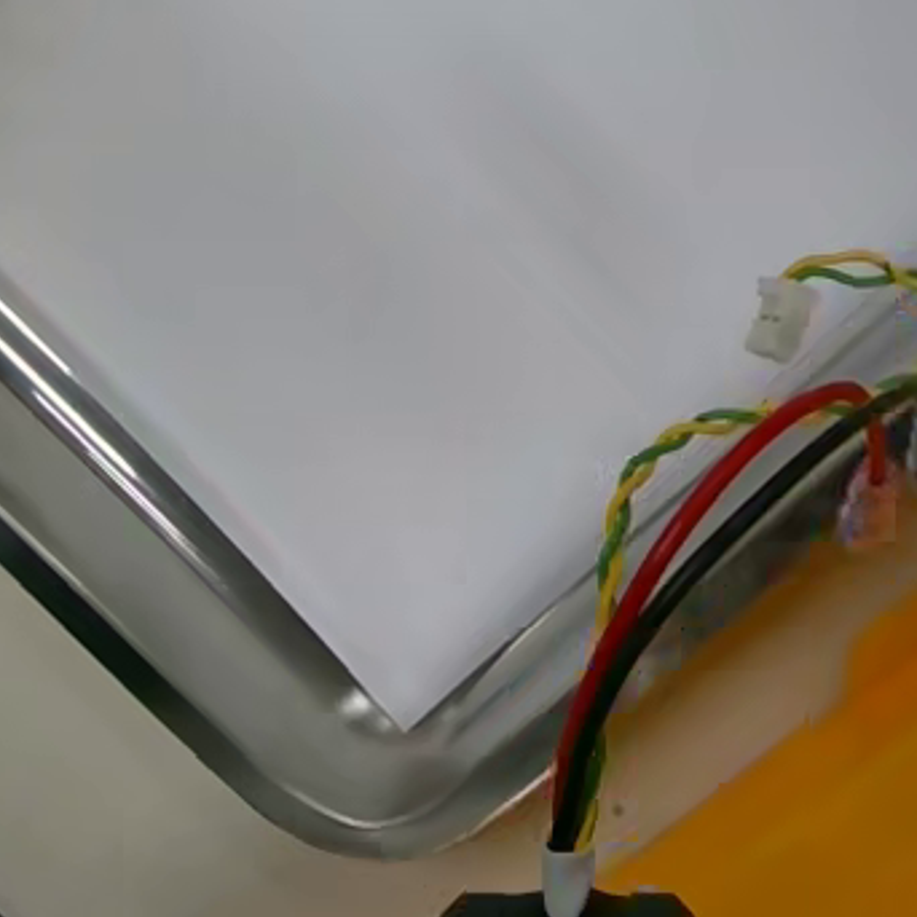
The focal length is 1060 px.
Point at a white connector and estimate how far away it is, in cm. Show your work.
Position in the image: (784, 315)
Edges: (769, 357), (791, 282)
Span in the image = sqrt((791 - 769)^2 + (357 - 282)^2) = 78 px
Physical span: about 1.5 cm
Depth = focal length * physical span / span in the image = 1060 * 1.5 / 78 = 20.4 cm
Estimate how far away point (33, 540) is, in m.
0.231
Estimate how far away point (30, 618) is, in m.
0.277
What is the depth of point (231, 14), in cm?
22.1
